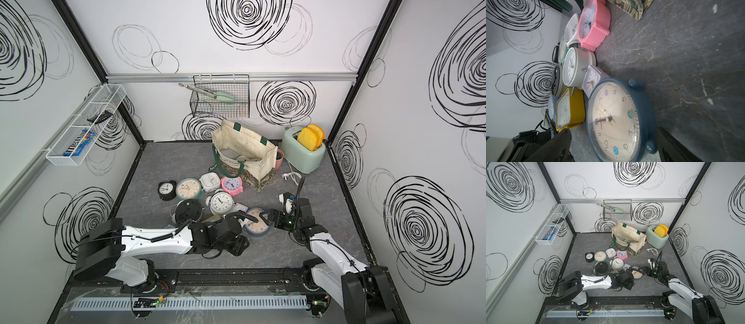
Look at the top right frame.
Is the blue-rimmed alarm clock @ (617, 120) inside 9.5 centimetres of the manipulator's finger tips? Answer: yes
